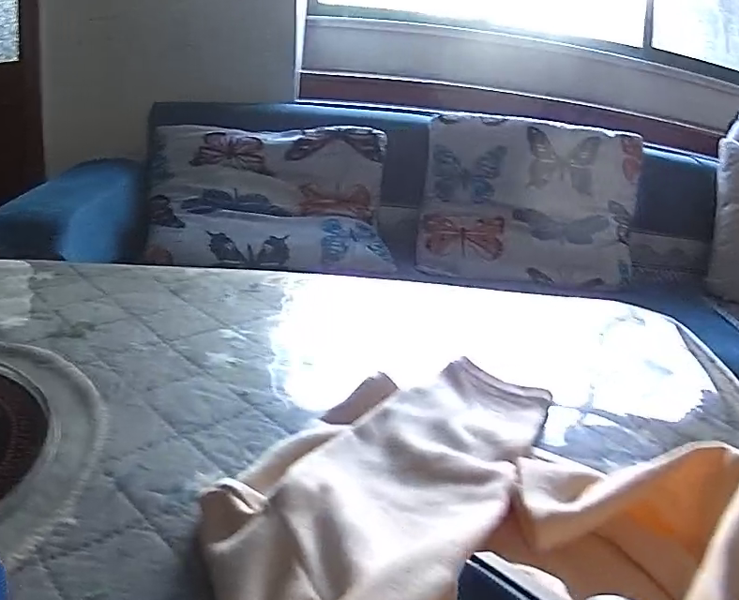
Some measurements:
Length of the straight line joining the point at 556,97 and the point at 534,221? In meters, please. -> About 0.930 meters.
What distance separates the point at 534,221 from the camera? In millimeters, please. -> About 1807 millimeters.
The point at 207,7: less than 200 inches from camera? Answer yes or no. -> Yes.
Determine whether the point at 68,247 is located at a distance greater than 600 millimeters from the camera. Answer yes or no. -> Yes.
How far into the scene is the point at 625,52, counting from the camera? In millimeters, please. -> About 2593 millimeters.
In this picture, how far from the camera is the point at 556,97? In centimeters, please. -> About 249.7 centimeters.
